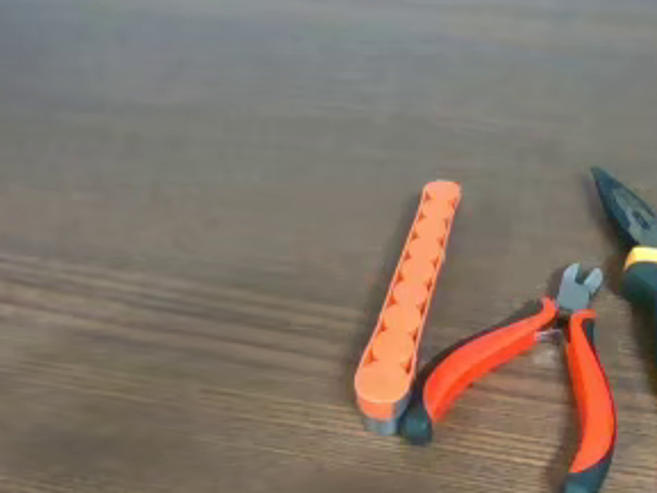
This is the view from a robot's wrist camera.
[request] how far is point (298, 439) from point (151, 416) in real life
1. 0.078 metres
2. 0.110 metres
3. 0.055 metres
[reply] 3. 0.055 metres
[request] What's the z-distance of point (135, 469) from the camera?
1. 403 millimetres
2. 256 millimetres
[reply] 2. 256 millimetres
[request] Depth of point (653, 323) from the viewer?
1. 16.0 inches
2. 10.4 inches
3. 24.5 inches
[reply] 2. 10.4 inches
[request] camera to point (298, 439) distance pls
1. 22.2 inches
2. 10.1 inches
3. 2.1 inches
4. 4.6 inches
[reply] 2. 10.1 inches
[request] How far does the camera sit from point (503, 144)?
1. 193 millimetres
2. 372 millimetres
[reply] 2. 372 millimetres
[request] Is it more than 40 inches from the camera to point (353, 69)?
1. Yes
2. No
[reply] 2. No
